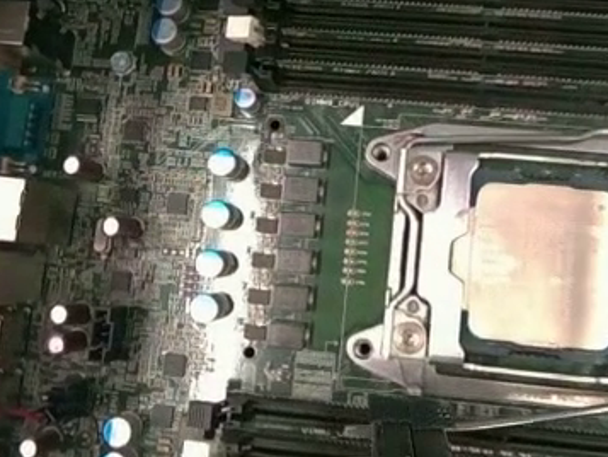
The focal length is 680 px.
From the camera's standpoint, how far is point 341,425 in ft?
0.63

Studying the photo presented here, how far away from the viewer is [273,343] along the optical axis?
0.19 m

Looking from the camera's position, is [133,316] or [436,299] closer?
[436,299]

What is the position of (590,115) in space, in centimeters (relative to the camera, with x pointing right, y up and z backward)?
(8.3, 3.3, -18.6)

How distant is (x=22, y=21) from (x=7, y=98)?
0.03 metres

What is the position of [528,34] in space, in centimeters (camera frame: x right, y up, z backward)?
(6.6, 5.7, -18.9)

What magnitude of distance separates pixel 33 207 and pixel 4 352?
43 mm

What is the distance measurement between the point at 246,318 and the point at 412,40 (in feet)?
0.31

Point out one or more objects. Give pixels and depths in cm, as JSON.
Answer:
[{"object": "cpu", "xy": [540, 263], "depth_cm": 18.0}, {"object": "motherboard", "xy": [131, 178], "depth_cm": 21.0}]

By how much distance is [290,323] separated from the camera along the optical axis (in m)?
0.19

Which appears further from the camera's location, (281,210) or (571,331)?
(281,210)

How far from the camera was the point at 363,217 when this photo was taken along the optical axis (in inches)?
7.75

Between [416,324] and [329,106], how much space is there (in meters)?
0.07

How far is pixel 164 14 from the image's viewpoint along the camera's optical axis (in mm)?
203

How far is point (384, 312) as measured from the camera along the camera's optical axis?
0.19 meters

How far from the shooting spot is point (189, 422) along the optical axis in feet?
0.60

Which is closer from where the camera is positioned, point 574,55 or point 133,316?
point 574,55

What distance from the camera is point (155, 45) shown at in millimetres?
211
